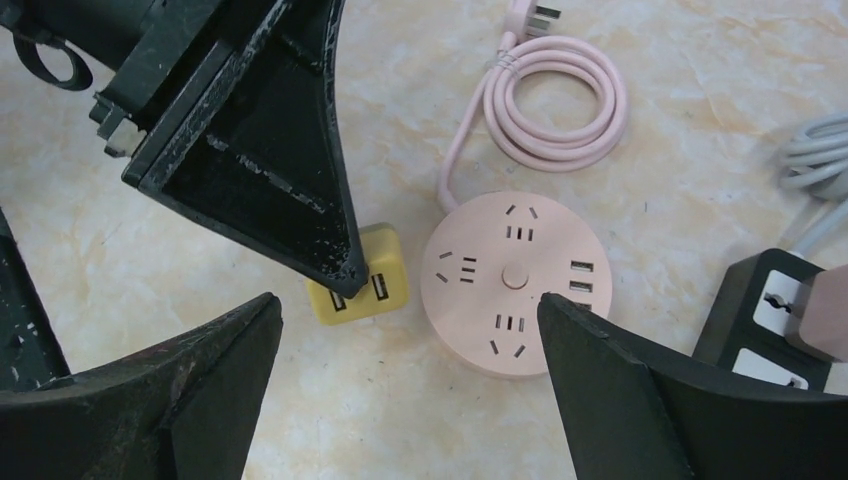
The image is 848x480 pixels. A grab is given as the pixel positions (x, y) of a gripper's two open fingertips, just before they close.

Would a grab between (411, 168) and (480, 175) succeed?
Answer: Yes

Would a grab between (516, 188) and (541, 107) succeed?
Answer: Yes

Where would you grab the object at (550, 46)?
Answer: [[424, 172], [465, 181]]

